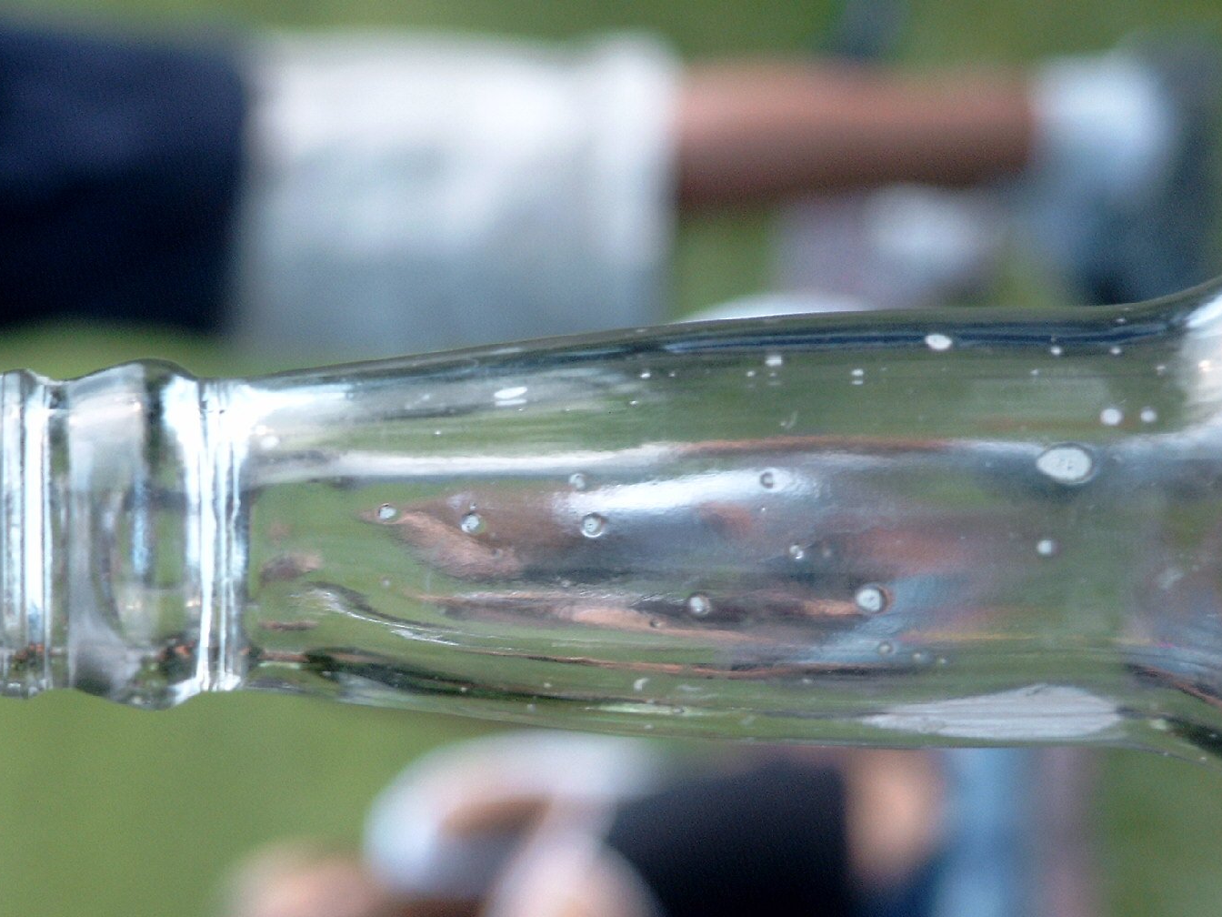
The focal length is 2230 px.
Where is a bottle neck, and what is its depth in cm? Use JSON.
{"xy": [108, 536], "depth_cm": 17.9}
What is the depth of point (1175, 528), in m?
0.17
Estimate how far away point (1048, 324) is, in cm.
17.9
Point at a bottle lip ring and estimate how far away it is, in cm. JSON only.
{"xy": [12, 531], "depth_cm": 17.9}
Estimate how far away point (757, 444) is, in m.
0.18
